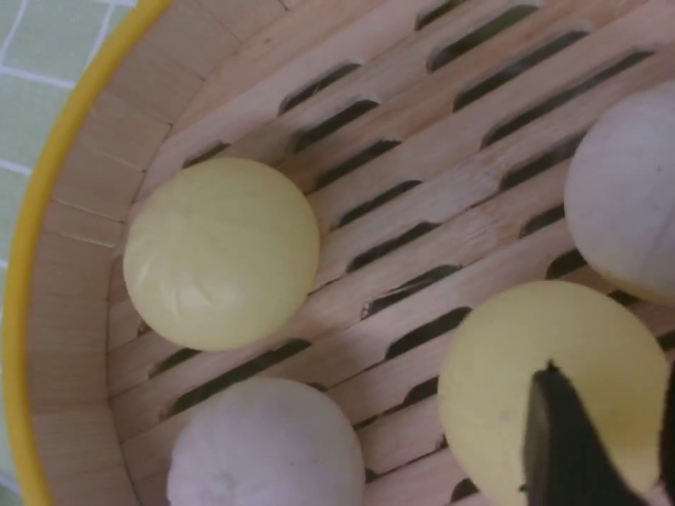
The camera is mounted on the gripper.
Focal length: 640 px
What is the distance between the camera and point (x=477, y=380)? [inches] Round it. I'd say 6 in.
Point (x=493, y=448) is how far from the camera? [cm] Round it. Depth: 14 cm.
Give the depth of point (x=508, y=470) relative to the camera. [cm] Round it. It's 14 cm away.
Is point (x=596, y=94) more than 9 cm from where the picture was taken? yes
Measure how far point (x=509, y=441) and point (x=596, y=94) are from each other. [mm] Looks like 97 mm.
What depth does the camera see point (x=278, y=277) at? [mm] It's about 172 mm away.
